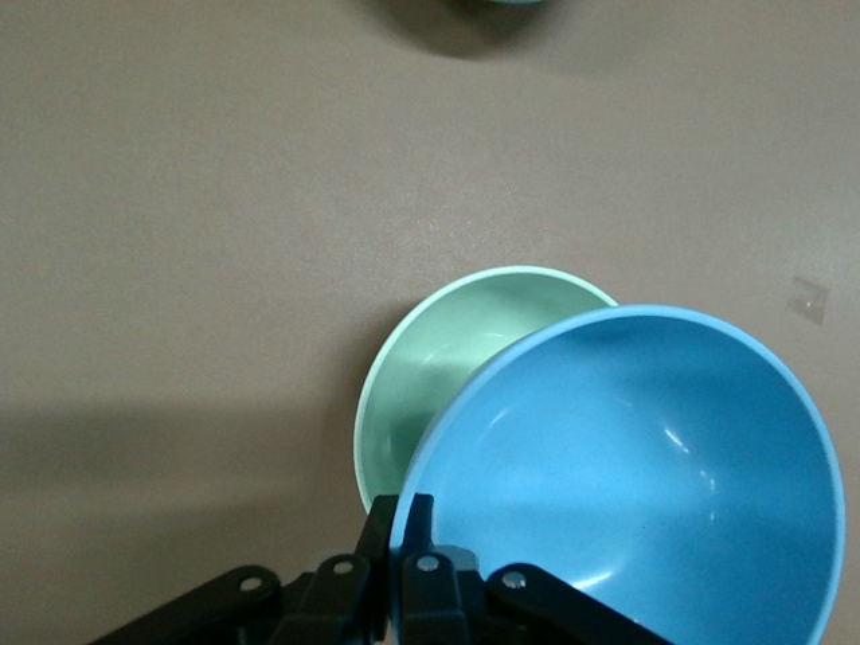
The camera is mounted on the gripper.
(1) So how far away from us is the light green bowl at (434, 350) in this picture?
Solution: I'd estimate 0.237 metres.
